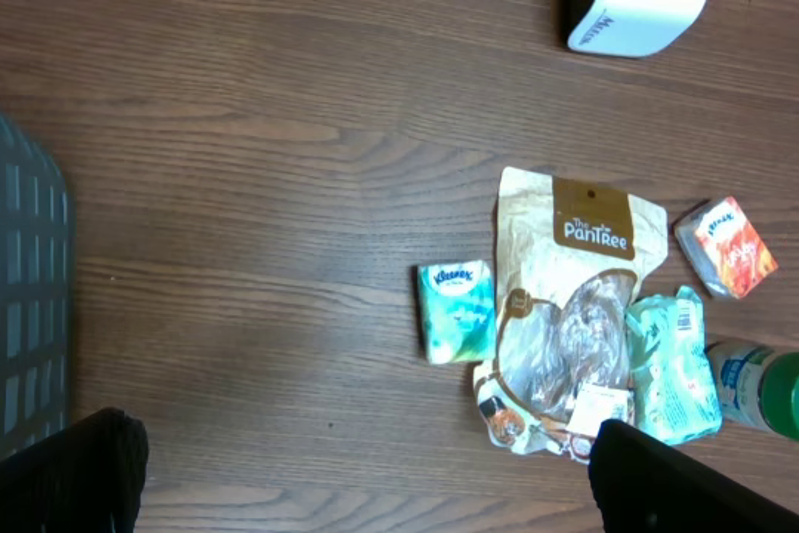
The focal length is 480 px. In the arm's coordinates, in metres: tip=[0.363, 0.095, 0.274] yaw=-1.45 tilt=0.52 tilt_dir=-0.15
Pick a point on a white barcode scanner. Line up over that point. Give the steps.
White barcode scanner: pixel (625, 28)
Going straight down, the gripper lands at: (306, 327)
Gap right in the image ≈ 0.248 m
Gap up in the image ≈ 0.241 m
Image right, in the arm's axes = (cos(yaw), sin(yaw)) = (cos(-1.45), sin(-1.45)) = (0.121, -0.993)
Image up, in the arm's axes = (-sin(yaw), cos(yaw)) = (0.993, 0.121)
Move = gap right × image right + gap up × image up = 0.248 × (0.121, -0.993) + 0.241 × (0.993, 0.121) = (0.269, -0.217) m
New position = tip + move = (0.363, 0.095) + (0.269, -0.217) = (0.632, -0.122) m
Distance to move = √(0.269² + (-0.217)²) = 0.346 m
Already lined up (within 0.02 m)? 0.346 ≥ 0.02, so no
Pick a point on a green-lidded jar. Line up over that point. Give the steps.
Green-lidded jar: pixel (773, 384)
Going straight down, the gripper lands at: (306, 327)
Gap right in the image ≈ 0.343 m
Gap up in the image ≈ -0.037 m
Image right, in the arm's axes = (cos(yaw), sin(yaw)) = (cos(-1.45), sin(-1.45)) = (0.121, -0.993)
Image up, in the arm's axes = (-sin(yaw), cos(yaw)) = (0.993, 0.121)
Move = gap right × image right + gap up × image up = 0.343 × (0.121, -0.993) + (-0.037) × (0.993, 0.121) = (0.005, -0.345) m
New position = tip + move = (0.363, 0.095) + (0.005, -0.345) = (0.368, -0.250) m
Distance to move = √(0.005² + (-0.345)²) = 0.345 m
Already lined up (within 0.02 m)? 0.345 ≥ 0.02, so no
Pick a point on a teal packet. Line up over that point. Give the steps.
Teal packet: pixel (678, 415)
Going straight down, the gripper lands at: (306, 327)
Gap right in the image ≈ 0.300 m
Gap up in the image ≈ -0.069 m
Image right, in the arm's axes = (cos(yaw), sin(yaw)) = (cos(-1.45), sin(-1.45)) = (0.121, -0.993)
Image up, in the arm's axes = (-sin(yaw), cos(yaw)) = (0.993, 0.121)
Move = gap right × image right + gap up × image up = 0.300 × (0.121, -0.993) + (-0.069) × (0.993, 0.121) = (-0.032, -0.306) m
New position = tip + move = (0.363, 0.095) + (-0.032, -0.306) = (0.331, -0.211) m
Distance to move = √((-0.032)² + (-0.306)²) = 0.308 m
Already lined up (within 0.02 m)? 0.308 ≥ 0.02, so no
